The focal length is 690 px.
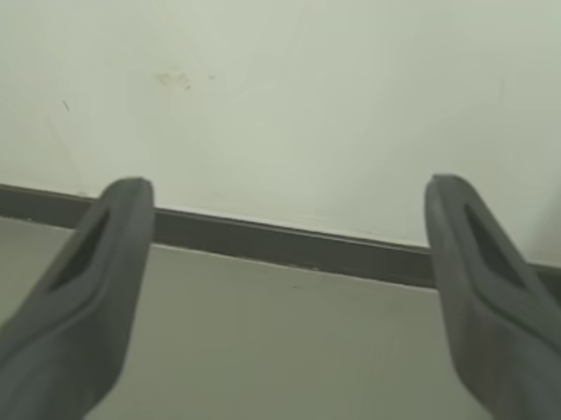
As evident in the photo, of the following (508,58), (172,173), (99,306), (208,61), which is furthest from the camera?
(172,173)

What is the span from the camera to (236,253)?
69.3cm

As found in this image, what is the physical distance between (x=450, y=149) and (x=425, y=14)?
112mm

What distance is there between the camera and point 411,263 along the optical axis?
610 millimetres

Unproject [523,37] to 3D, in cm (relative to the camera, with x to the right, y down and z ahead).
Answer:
(15.6, -11.1, 43.1)

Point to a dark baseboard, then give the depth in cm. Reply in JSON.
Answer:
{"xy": [287, 240], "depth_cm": 65.4}

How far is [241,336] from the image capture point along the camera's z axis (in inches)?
24.68

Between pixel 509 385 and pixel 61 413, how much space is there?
0.051 m

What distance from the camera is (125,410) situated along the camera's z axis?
0.588 m

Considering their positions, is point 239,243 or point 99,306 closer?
point 99,306

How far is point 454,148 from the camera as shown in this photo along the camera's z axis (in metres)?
0.513

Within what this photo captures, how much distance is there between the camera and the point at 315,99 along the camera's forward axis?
0.534 meters

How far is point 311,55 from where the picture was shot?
0.507 meters

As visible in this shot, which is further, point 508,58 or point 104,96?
point 104,96

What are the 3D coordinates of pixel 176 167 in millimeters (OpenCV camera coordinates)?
(-97, -40, 651)

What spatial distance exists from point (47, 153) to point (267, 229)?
244 mm

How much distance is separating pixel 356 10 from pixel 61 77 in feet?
0.978

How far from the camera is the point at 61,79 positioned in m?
0.631
